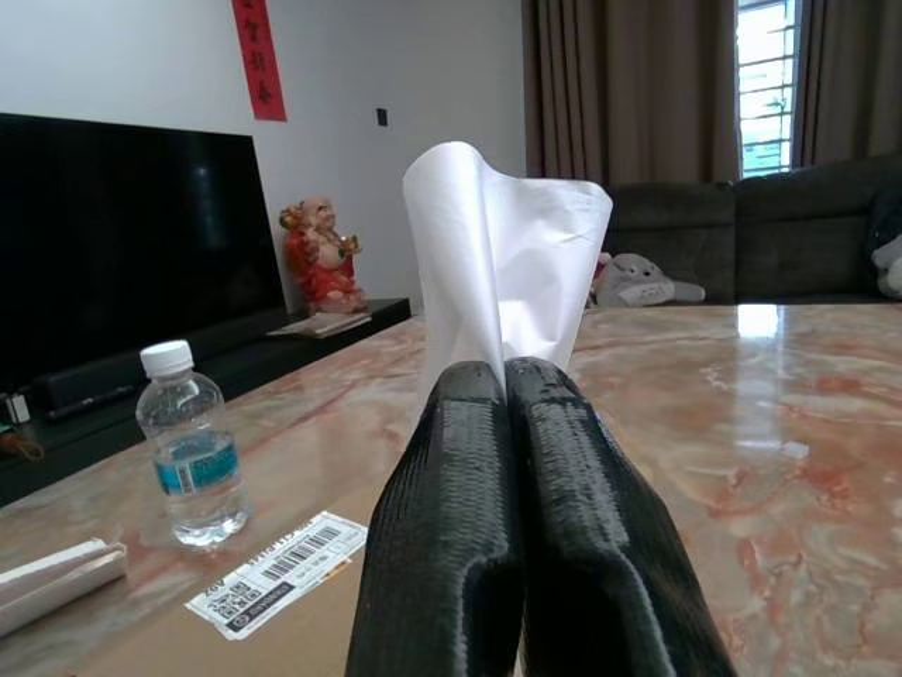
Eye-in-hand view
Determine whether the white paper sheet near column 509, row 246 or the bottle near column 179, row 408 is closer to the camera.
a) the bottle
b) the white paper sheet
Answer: b)
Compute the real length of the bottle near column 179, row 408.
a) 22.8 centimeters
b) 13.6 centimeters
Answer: b)
